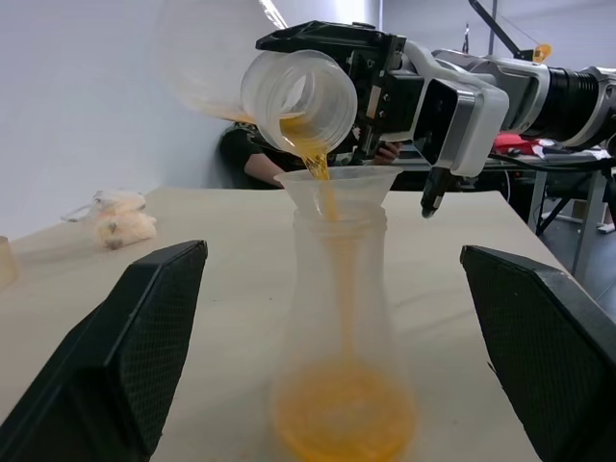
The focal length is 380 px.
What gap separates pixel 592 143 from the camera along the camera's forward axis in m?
0.294

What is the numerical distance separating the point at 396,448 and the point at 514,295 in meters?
0.171

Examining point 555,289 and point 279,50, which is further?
point 279,50

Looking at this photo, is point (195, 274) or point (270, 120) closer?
point (195, 274)

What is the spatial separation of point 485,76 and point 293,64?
0.157 meters

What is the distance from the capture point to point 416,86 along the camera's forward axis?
7.81 inches

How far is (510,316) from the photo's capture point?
0.079 meters

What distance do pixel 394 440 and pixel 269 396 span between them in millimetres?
83

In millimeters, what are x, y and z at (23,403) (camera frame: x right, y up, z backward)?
(-39, -24, -53)

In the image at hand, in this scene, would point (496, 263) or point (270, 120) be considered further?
point (270, 120)

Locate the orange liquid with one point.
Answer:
[323, 188]

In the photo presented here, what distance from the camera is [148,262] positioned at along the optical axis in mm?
79

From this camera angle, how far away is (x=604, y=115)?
11.08 inches

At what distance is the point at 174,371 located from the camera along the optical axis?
3.03 inches

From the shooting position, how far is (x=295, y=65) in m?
0.174

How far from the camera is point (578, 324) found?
0.062 meters

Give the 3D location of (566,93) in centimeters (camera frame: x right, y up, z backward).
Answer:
(19.4, 10.5, -27.7)
